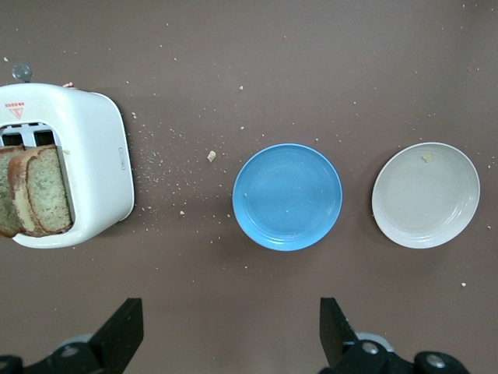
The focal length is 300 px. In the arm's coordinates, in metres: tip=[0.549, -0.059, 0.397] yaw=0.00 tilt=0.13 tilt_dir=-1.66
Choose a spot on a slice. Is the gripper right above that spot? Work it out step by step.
Slice: pixel (39, 195)
Spot straight below the gripper: (248, 178)
Gap right in the picture ≈ -0.241 m
Gap up in the picture ≈ 0.021 m (measured parallel to the ground, though from here the point appears below the landing spot)
Picture right, in the arm's axes = (cos(yaw), sin(yaw)) = (cos(0.00), sin(0.00)) = (1.000, 0.000)
Picture up, in the arm's axes = (-sin(yaw), cos(yaw)) = (0.000, 1.000)
Move = gap right · picture right + gap up · picture up = -0.241 · (1.000, 0.000) + 0.021 · (0.000, 1.000) = (-0.241, 0.021) m
Goal = tip + move = (0.549, -0.059) + (-0.241, 0.021) = (0.308, -0.038) m
Length of the move = √((-0.241)² + 0.021²) = 0.242 m
Lined up (within 0.02 m)? 0.242 ≥ 0.02, so no
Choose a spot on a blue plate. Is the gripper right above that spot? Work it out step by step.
Blue plate: pixel (288, 191)
Spot straight below the gripper: (248, 178)
Gap right in the picture ≈ 0.073 m
Gap up in the picture ≈ -0.027 m
Picture right, in the arm's axes = (cos(yaw), sin(yaw)) = (cos(0.00), sin(0.00)) = (1.000, 0.000)
Picture up, in the arm's axes = (-sin(yaw), cos(yaw)) = (0.000, 1.000)
Move = gap right · picture right + gap up · picture up = 0.073 · (1.000, 0.000) + (-0.027) · (0.000, 1.000) = (0.073, -0.027) m
Goal = tip + move = (0.549, -0.059) + (0.073, -0.027) = (0.622, -0.086) m
Length of the move = √(0.073² + (-0.027)²) = 0.078 m
Lined up (within 0.02 m)? 0.078 ≥ 0.02, so no
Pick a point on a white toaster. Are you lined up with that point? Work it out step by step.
White toaster: pixel (40, 114)
Spot straight below the gripper: (248, 178)
Gap right in the picture ≈ -0.258 m
Gap up in the picture ≈ 0.114 m
Picture right, in the arm's axes = (cos(yaw), sin(yaw)) = (cos(0.00), sin(0.00)) = (1.000, 0.000)
Picture up, in the arm's axes = (-sin(yaw), cos(yaw)) = (0.000, 1.000)
Move = gap right · picture right + gap up · picture up = -0.258 · (1.000, 0.000) + 0.114 · (0.000, 1.000) = (-0.258, 0.114) m
Goal = tip + move = (0.549, -0.059) + (-0.258, 0.114) = (0.291, 0.055) m
Length of the move = √((-0.258)² + 0.114²) = 0.282 m
Lined up (within 0.02 m)? 0.282 ≥ 0.02, so no
